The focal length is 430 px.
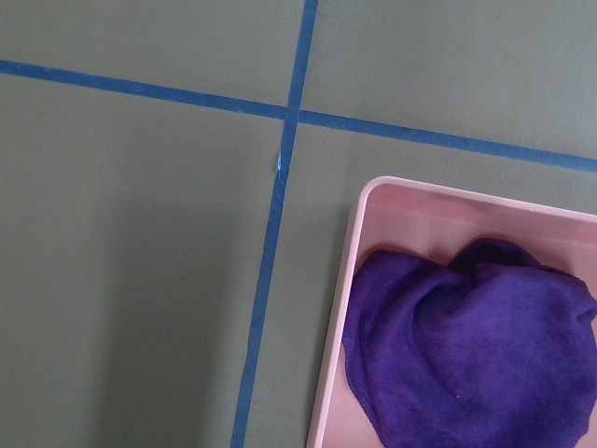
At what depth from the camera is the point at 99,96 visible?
334 mm

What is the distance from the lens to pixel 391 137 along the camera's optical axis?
1.108ft

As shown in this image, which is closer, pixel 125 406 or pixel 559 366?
pixel 559 366

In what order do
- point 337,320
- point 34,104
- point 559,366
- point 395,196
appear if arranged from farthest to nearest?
point 34,104 > point 559,366 > point 395,196 > point 337,320

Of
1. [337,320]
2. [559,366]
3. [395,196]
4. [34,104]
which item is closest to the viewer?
[337,320]

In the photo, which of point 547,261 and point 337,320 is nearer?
point 337,320

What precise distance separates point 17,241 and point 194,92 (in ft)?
0.589

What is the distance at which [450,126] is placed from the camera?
338 millimetres

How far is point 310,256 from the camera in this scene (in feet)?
1.110

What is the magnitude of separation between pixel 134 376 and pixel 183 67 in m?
0.244

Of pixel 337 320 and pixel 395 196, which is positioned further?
pixel 395 196

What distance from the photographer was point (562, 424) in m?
0.307

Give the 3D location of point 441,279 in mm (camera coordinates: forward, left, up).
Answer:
(310, -102, -41)

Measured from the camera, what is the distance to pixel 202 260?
0.337 metres

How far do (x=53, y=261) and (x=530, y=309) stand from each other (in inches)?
13.96

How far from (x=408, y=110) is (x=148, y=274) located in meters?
0.240

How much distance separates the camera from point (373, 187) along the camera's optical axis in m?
0.236

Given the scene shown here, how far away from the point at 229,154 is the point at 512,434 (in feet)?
0.992

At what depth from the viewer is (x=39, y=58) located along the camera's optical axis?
1.091 feet

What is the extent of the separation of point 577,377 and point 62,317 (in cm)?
38.4

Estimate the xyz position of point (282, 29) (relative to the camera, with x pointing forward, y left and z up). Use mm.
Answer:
(335, 14, 150)

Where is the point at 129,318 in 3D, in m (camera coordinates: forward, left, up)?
(0.337, 0.133, -0.075)

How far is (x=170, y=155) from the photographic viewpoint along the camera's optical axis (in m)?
0.336
